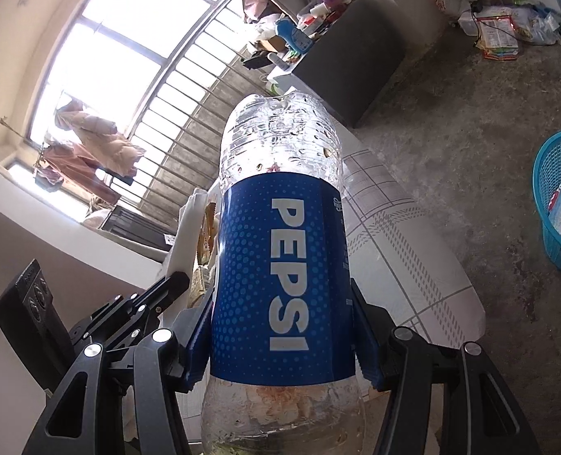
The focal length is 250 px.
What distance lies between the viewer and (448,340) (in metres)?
0.121

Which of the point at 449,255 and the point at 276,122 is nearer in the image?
the point at 276,122

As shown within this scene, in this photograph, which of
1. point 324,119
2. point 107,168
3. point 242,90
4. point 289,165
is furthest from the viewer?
point 242,90

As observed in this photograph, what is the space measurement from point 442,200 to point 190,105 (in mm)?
2281

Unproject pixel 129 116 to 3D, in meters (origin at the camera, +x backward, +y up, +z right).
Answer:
(-2.105, 1.161, -1.588)

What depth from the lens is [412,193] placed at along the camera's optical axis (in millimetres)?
738

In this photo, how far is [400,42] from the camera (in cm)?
94.4

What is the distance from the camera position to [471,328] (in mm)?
121

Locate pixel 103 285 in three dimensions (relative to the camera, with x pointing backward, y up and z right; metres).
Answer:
(-1.263, -0.367, -1.107)

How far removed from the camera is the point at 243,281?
86 millimetres

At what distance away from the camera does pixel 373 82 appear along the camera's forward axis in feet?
3.359

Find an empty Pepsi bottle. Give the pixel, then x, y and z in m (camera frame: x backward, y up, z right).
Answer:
(283, 241), at (-0.089, -0.005, 0.001)

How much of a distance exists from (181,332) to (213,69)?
2.491 m

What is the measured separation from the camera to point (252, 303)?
0.082 meters

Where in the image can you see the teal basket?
(546,237)

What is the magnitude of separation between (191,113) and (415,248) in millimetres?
2485

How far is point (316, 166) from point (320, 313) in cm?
6.0

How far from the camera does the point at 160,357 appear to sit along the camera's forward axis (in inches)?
2.59

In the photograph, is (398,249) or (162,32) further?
(162,32)
